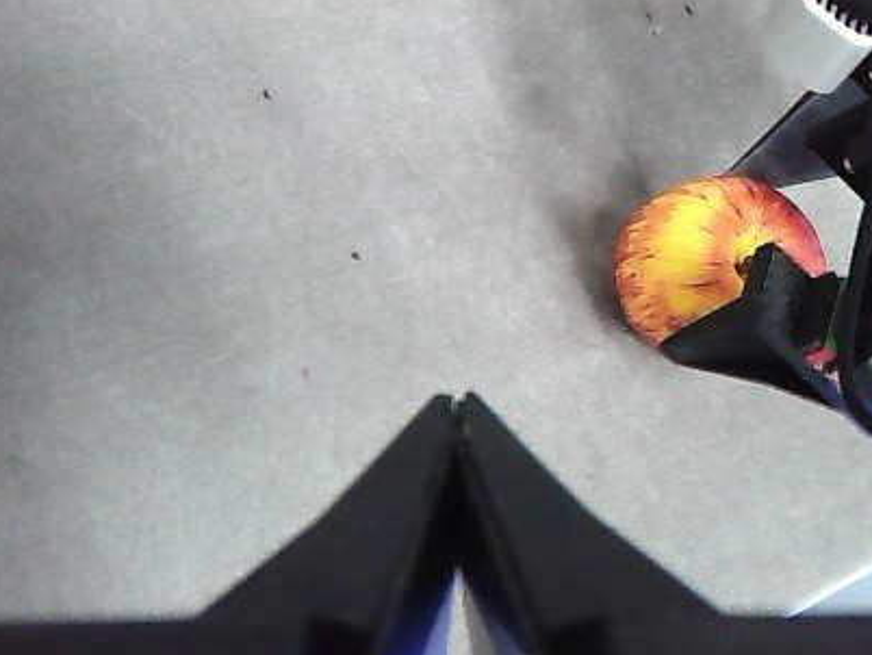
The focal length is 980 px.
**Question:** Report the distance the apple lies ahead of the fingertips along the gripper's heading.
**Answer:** approx. 22.3 cm

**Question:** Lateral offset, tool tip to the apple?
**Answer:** 8.2 cm to the right

